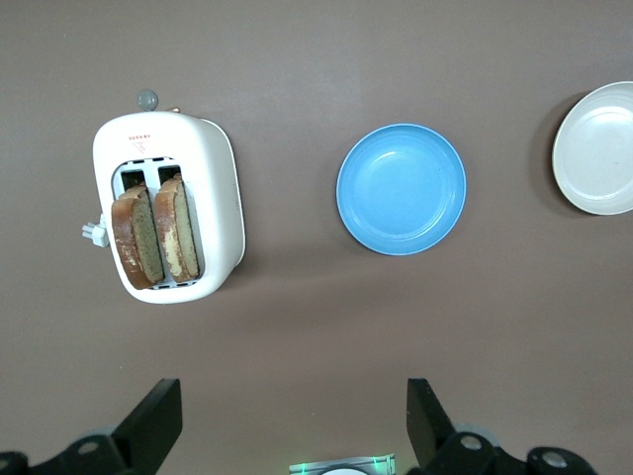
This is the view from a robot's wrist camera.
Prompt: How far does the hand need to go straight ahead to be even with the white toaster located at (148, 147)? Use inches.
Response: around 10.5 inches

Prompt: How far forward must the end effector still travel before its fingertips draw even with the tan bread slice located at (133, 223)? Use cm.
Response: around 22.3 centimeters

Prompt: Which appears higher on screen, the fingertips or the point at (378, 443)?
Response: the fingertips

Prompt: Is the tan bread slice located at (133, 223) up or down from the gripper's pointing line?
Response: up

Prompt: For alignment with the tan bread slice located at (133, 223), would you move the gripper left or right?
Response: left

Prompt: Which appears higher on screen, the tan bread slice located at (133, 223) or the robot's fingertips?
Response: the tan bread slice located at (133, 223)

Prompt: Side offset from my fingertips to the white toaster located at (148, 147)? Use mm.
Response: 178 millimeters to the left

